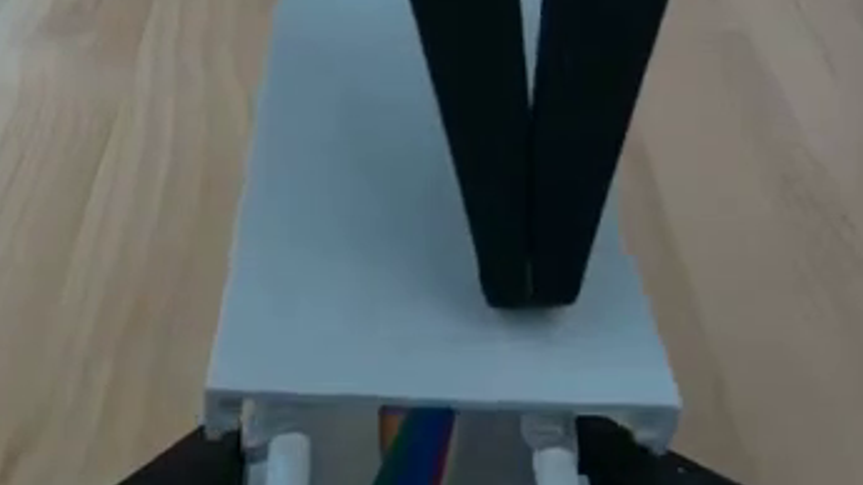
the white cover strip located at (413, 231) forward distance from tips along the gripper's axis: 0.9cm
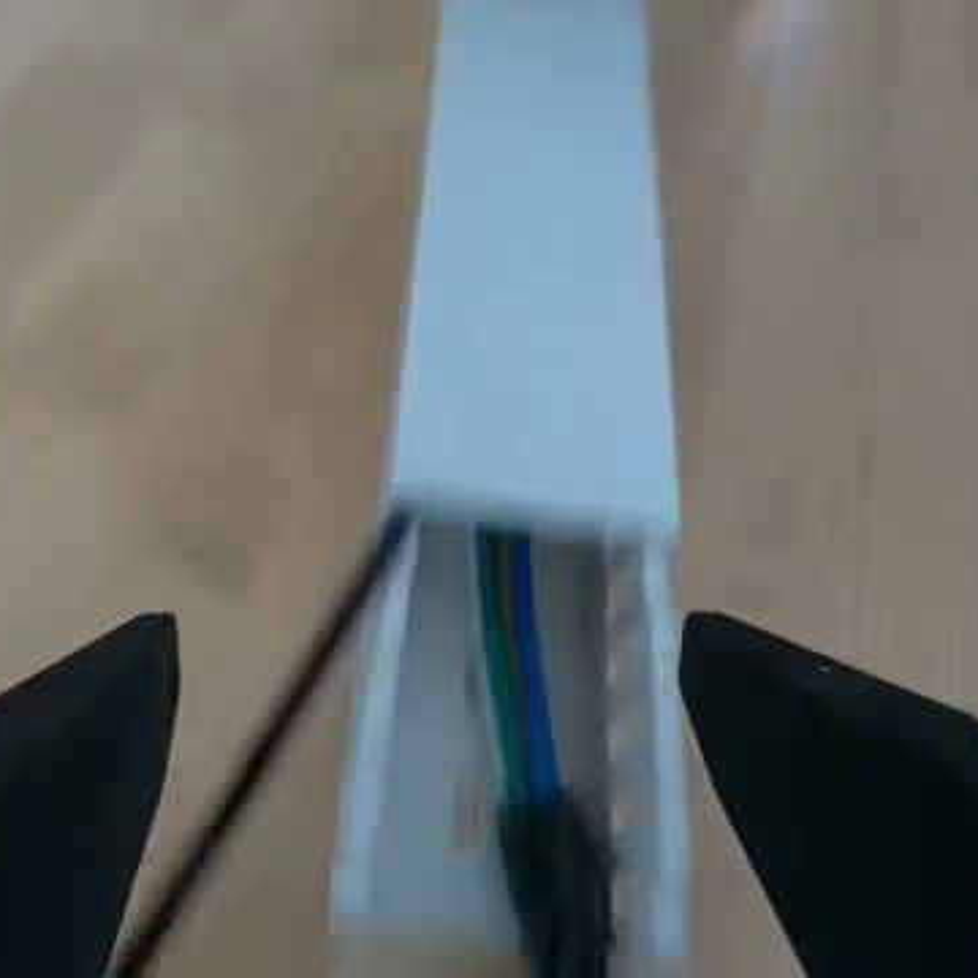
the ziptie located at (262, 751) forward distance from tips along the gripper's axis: 4.9cm
